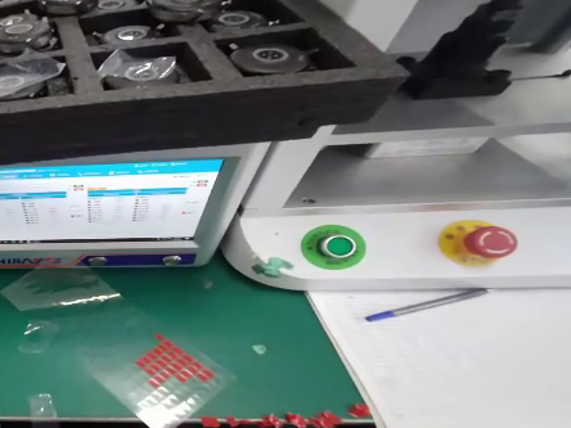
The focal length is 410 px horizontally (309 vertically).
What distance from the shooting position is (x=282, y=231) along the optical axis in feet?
1.601

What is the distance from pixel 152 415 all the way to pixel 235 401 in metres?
0.075

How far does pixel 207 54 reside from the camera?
26.5 centimetres

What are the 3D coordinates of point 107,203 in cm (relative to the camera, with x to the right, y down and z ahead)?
(-13.9, -1.6, 36.1)

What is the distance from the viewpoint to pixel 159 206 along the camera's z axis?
386 millimetres

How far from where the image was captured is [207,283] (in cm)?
48.8

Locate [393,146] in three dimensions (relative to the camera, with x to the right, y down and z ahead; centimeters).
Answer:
(9.6, -9.2, 57.2)

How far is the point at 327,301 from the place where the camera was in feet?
1.692

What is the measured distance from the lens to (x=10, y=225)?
13.54 inches

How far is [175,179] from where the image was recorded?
36.0 cm

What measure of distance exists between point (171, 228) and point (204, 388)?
198 millimetres

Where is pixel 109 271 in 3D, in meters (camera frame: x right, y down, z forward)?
(-0.167, 0.082, 0.439)

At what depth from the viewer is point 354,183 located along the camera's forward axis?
0.549 metres

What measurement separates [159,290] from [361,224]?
8.50 inches

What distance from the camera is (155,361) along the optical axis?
0.390 meters
